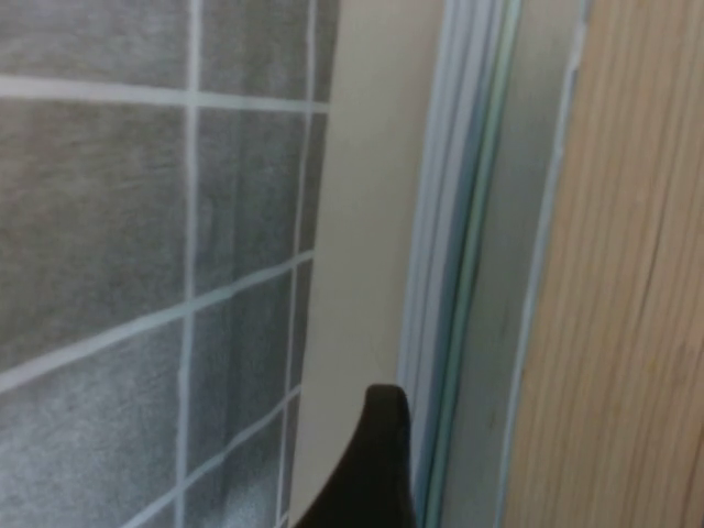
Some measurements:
farthest of the point at (378, 167) and the point at (153, 397) - The point at (378, 167).
the point at (101, 502) ↔ the point at (285, 464) distance - 8 centimetres.
the point at (101, 502) depth - 12 centimetres.
distance from camera to the point at (288, 164) - 17 centimetres.
the point at (33, 490) distance from lens - 10 centimetres.
closer to camera (the point at (285, 464) vs the point at (75, 145)) - The point at (75, 145).
